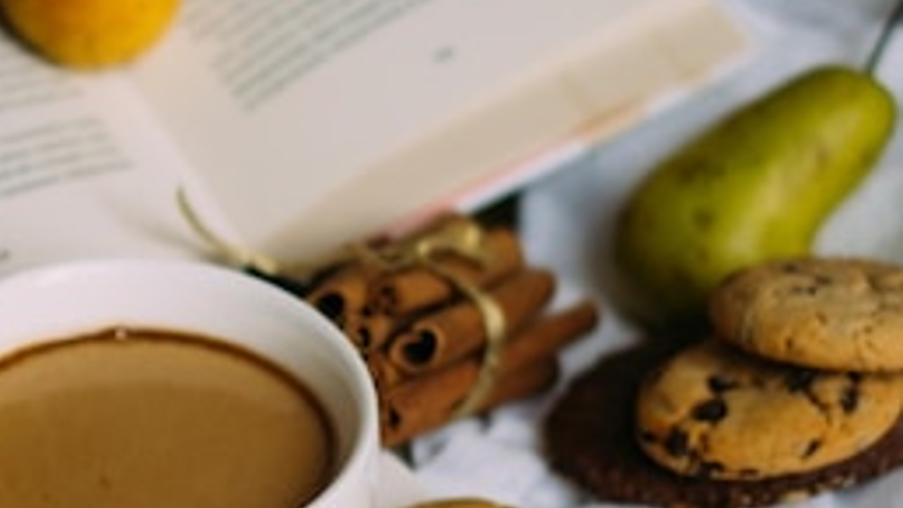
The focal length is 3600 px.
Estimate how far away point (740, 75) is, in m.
0.977
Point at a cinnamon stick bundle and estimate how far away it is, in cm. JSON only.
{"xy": [449, 324], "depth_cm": 87.9}
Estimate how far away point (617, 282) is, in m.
0.958
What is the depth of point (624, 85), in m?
0.951
